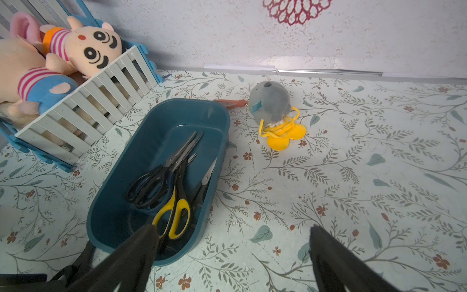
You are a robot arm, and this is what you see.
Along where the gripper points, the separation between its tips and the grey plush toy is 231mm.
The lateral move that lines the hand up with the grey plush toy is 66mm right.
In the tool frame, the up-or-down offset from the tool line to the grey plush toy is 25mm up.
